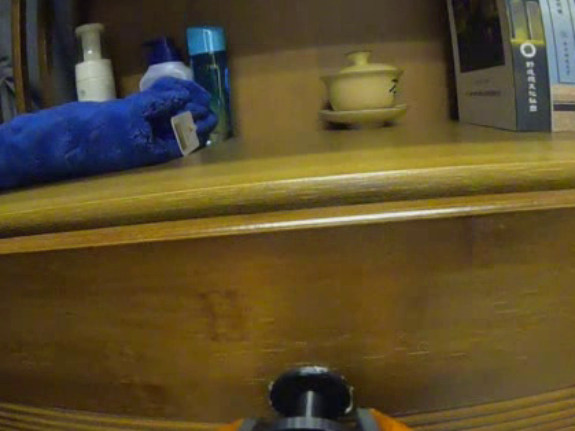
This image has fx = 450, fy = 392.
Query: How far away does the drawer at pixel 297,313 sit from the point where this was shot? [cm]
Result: 14.3 centimeters.
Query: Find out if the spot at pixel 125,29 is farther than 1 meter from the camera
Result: Nope.
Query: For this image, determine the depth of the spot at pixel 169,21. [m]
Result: 0.505 meters.
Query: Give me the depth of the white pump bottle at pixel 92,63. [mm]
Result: 469 millimeters.
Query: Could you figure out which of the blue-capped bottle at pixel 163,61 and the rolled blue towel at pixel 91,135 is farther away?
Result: The blue-capped bottle.
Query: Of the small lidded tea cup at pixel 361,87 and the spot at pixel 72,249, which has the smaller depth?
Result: The spot at pixel 72,249.
